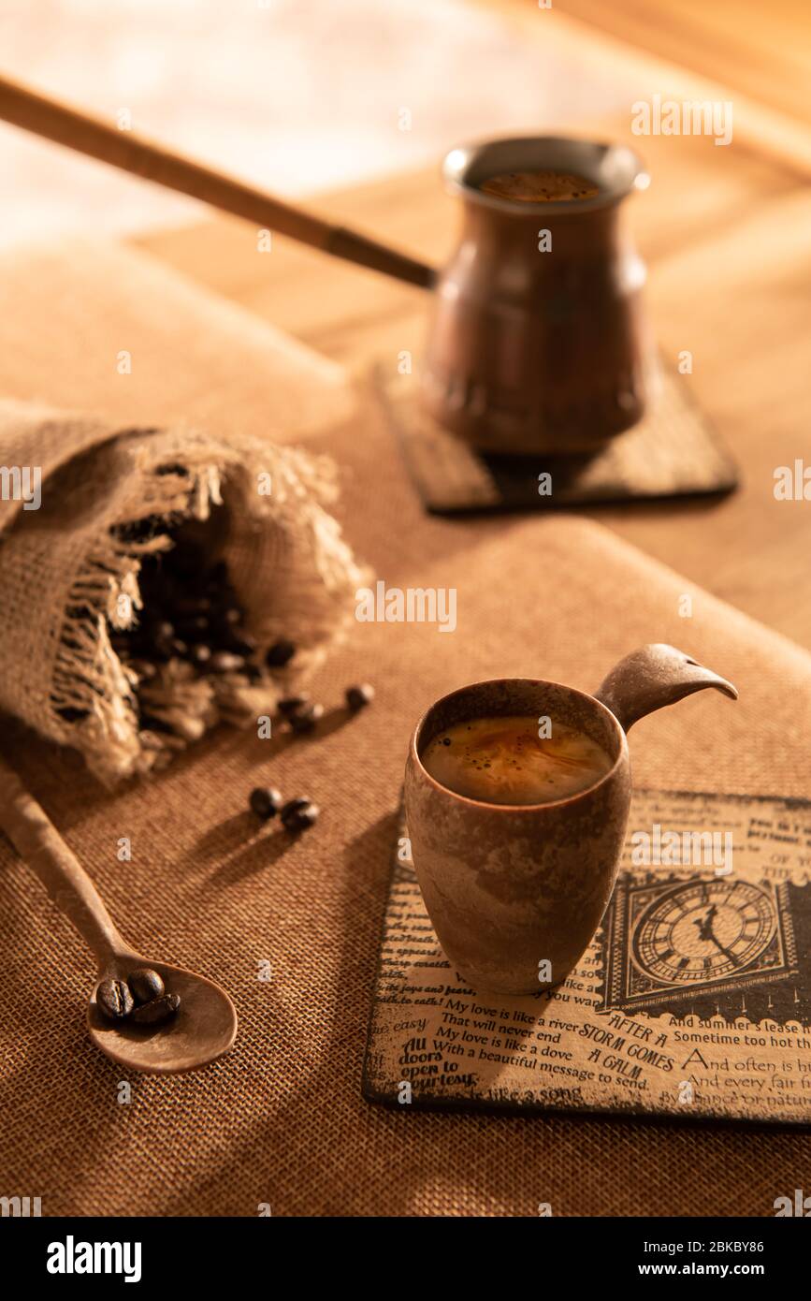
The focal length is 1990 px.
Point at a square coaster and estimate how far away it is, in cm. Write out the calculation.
Pixel: (573, 480)
Opposite edges: (404, 457), (731, 462)
Apparent size = √((731 - 404)² + (462 - 457)²) = 327 px
Actual size ≈ 12.5 cm
Distance = focal length · actual size / apparent size = 1990 · 12.5 / 327 = 76.1 cm
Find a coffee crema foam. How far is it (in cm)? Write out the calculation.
Pixel: (514, 760)
Opposite edges: (420, 756), (613, 764)
Apparent size = √((613 - 420)² + (764 - 756)²) = 193 px
Actual size ≈ 4.7 cm
Distance = focal length · actual size / apparent size = 1990 · 4.7 / 193 = 48.5 cm
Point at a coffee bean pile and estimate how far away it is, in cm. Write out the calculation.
Pixel: (191, 643)
Opposite edges: (155, 520), (214, 723)
Apparent size = √((214 - 155)² + (723 - 520)²) = 211 px
Actual size ≈ 6.6 cm
Distance = focal length · actual size / apparent size = 1990 · 6.6 / 211 = 62.2 cm
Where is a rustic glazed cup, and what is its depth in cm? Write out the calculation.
Pixel: (533, 847)
Opposite edges: (457, 970), (644, 647)
Apparent size = √((644 - 457)² + (970 - 647)²) = 373 px
Actual size ≈ 8.9 cm
Distance = focal length · actual size / apparent size = 1990 · 8.9 / 373 = 47.5 cm
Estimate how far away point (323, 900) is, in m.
0.55
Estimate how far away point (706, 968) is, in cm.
51.1
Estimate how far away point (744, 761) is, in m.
0.59
